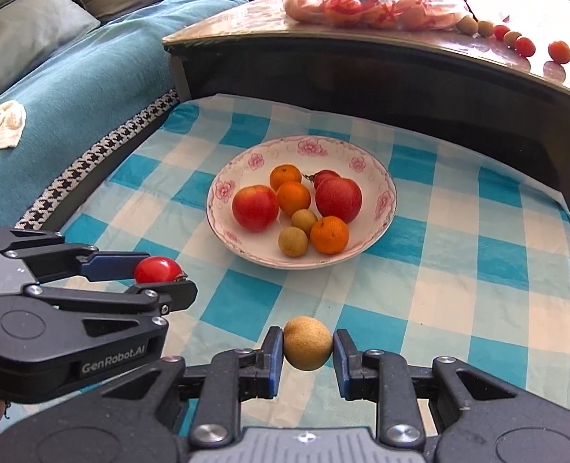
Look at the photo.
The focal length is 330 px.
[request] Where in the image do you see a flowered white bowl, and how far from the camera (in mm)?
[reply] (374,183), 332 mm
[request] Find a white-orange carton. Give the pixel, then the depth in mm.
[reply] The camera can't see the white-orange carton from here.
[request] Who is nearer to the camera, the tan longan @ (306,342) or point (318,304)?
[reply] The tan longan @ (306,342) sits closer.
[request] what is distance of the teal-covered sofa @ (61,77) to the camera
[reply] Its depth is about 352 mm.
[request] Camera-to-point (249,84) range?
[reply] Roughly 416 mm.
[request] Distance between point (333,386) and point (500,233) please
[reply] 233 mm
